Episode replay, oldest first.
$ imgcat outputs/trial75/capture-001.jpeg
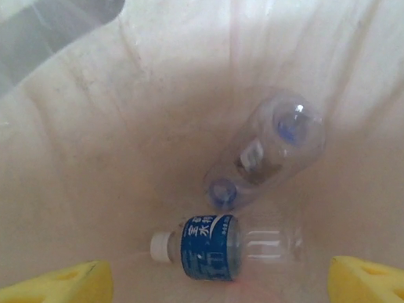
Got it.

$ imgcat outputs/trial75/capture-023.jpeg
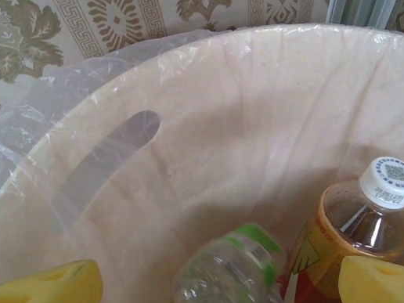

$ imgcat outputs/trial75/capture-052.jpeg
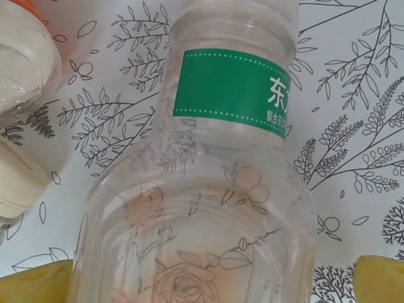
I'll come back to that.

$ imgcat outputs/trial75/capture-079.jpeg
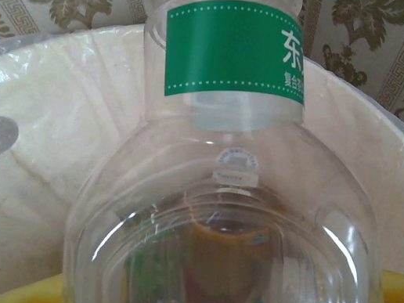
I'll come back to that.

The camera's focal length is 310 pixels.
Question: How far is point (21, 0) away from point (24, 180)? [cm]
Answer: Somewhere around 12.9 cm.

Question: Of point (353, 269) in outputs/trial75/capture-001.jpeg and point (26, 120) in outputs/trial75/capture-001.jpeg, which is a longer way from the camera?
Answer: Point (26, 120) in outputs/trial75/capture-001.jpeg is the more distant one.

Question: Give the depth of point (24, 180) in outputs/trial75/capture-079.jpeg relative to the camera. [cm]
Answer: It's roughly 21.9 cm from the lens.

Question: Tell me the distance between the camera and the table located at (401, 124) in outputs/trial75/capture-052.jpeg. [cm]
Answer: Approximately 11.6 cm.

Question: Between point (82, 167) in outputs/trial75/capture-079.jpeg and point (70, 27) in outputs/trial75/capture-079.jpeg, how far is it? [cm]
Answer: I get 11.5 cm.

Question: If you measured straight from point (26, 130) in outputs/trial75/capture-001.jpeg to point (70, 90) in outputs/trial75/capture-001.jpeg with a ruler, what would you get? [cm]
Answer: Looks like 3.3 cm.

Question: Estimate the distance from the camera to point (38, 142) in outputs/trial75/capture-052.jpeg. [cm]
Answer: 13.5 cm.

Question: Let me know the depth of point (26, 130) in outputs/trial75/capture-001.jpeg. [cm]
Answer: Roughly 17.0 cm from the viewpoint.

